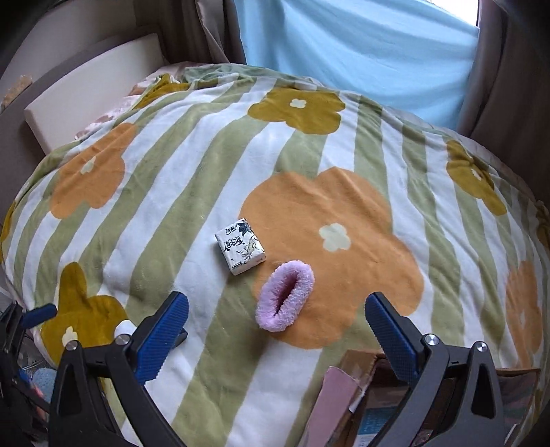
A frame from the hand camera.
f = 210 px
how far and which way, in camera directions (left/right, up/down, forward/back), is the white tissue pack seen at 241,246 from the pink fuzzy sock roll seen at 284,296?
[A] left: 5.2 cm, down: 4.9 cm, forward: 4.8 cm [B] right: 5.2 cm, down: 4.9 cm, forward: 4.8 cm [C] left: 5.2 cm, up: 4.9 cm, forward: 4.8 cm [D] right: 5.2 cm, up: 4.9 cm, forward: 4.8 cm
Answer:
C
Is the pink fuzzy sock roll too wide to go between the gripper's fingers at their full opening of 2 cm?
[A] Yes [B] No
Answer:
A
If the gripper fingers can only open to 2 cm, is the white tissue pack narrow enough to fit between them?
[A] Yes [B] No
Answer:
B
